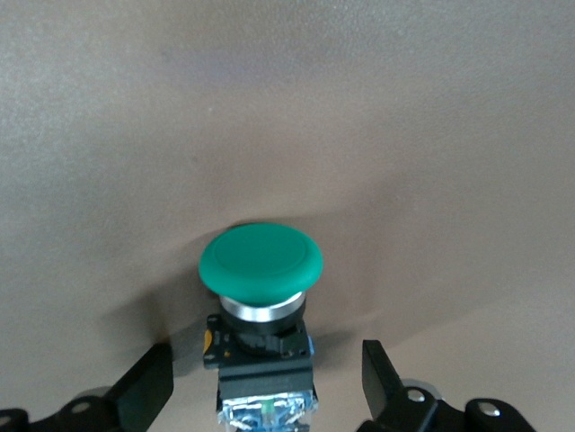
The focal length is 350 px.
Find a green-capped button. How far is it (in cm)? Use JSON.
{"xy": [256, 265], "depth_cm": 10.6}
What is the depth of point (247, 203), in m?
0.123
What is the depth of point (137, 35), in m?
0.097
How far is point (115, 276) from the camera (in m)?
0.125
